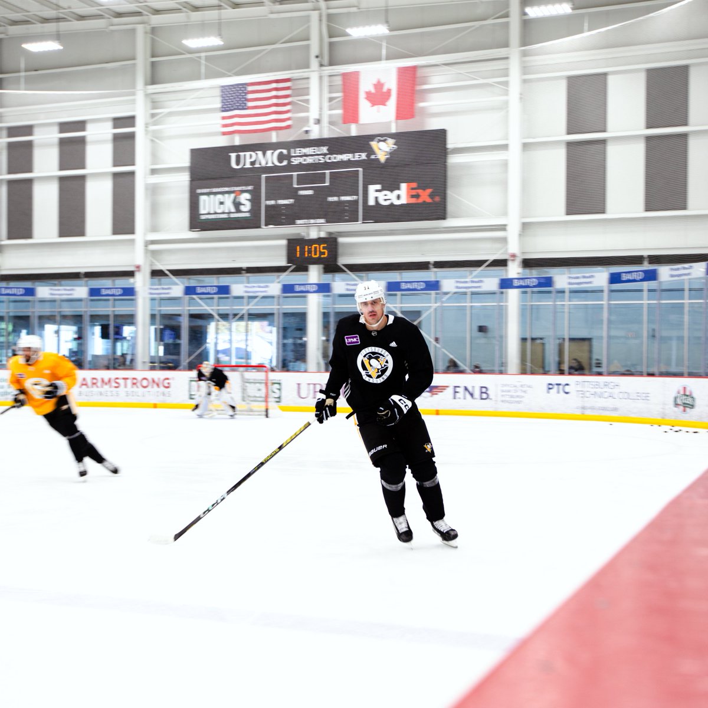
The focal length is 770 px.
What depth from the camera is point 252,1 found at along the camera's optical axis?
20062mm

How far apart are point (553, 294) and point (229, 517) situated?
13.0 meters

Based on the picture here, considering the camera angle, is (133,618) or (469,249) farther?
(469,249)

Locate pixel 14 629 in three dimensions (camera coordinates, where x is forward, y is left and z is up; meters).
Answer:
(2.93, 1.29, -1.04)

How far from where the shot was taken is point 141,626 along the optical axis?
2961 millimetres

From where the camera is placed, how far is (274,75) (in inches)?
795

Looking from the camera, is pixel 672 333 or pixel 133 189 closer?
pixel 672 333

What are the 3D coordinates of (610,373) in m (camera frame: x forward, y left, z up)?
(15.42, -5.14, -0.40)

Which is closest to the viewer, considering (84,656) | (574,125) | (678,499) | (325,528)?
(84,656)

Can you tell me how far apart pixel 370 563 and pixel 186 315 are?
57.1 feet

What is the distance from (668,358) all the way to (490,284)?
12.9 feet

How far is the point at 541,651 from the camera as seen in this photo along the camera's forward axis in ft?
8.94

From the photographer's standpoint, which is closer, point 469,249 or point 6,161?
point 469,249

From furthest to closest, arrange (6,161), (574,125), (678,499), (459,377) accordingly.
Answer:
(6,161), (574,125), (459,377), (678,499)

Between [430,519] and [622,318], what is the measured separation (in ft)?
47.4

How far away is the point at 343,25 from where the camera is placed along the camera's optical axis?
19922 mm

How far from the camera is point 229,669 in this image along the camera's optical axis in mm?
2553

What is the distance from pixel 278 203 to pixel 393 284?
13.6 ft

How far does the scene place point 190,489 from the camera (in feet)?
20.6

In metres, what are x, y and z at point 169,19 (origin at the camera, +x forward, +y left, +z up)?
(20.98, 5.03, 9.10)

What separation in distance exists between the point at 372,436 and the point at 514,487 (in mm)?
2493

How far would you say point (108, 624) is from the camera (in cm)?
298

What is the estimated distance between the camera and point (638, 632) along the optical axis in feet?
9.62
